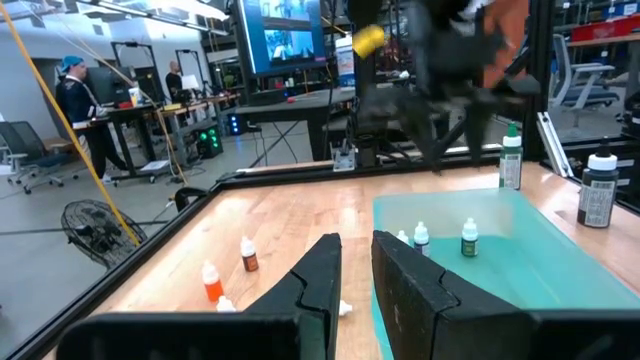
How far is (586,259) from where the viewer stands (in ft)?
0.931

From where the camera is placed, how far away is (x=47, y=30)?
3.869 m

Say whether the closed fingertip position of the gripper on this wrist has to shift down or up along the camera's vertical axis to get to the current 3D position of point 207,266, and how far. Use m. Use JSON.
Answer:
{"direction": "down", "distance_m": 0.081}

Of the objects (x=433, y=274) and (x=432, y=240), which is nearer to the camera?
(x=433, y=274)

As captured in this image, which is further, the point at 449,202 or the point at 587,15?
the point at 587,15

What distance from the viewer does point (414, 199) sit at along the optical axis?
44.5 centimetres

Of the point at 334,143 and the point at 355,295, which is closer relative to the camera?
the point at 355,295

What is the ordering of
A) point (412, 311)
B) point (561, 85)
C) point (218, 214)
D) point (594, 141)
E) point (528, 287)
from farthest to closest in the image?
point (561, 85), point (594, 141), point (218, 214), point (528, 287), point (412, 311)

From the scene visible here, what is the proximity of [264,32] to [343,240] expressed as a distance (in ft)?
3.394

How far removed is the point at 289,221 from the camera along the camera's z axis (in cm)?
57.9

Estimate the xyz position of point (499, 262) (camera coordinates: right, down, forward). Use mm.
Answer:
(213, 95, 388)

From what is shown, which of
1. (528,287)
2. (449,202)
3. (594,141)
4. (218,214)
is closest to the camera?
(528,287)

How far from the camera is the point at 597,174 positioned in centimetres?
41.1

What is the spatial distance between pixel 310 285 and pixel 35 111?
564.1 cm

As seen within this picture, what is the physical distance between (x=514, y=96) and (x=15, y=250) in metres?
3.670

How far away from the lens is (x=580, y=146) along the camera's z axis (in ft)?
2.293

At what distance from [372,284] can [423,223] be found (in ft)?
0.409

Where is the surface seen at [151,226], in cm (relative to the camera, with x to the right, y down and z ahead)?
(-145.8, 36.2, 274.0)

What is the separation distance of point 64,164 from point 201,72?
2232 mm

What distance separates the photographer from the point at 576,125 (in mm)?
2971

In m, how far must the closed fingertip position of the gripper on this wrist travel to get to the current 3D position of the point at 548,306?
0.310

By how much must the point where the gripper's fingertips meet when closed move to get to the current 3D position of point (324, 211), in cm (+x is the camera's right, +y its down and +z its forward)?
(-0.7, 3.2, 49.2)

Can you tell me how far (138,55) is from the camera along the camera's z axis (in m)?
4.253

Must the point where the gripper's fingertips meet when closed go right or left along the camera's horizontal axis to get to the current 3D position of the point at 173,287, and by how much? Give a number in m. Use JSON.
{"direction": "left", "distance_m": 0.210}

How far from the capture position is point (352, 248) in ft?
1.527

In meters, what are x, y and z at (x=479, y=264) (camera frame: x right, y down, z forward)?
(0.190, 0.098, 0.391)

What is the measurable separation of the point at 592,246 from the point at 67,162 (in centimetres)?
543.7
